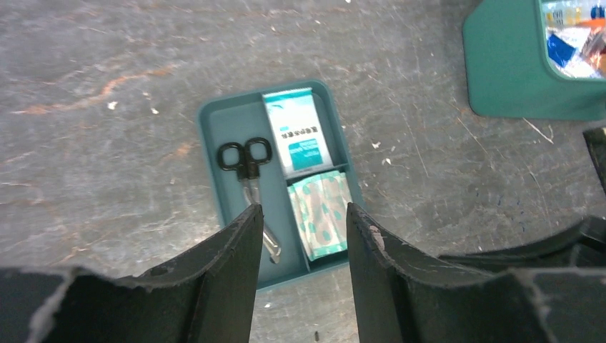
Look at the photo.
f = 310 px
Prompt: For this image, determine the depth of the spot at 163,116. I need it in cm.
Response: 36

Prompt: For this image, determine the depth of the spot at 377,147. I need it in cm.
Response: 39

Prompt: For this image, determine the depth of the spot at 81,161. I need it in cm.
Response: 34

Prompt: For this image, determine the depth of the spot at 380,114. I need it in cm.
Response: 39

Prompt: For this image, determine the depth of the spot at 407,123. I need it in cm.
Response: 40

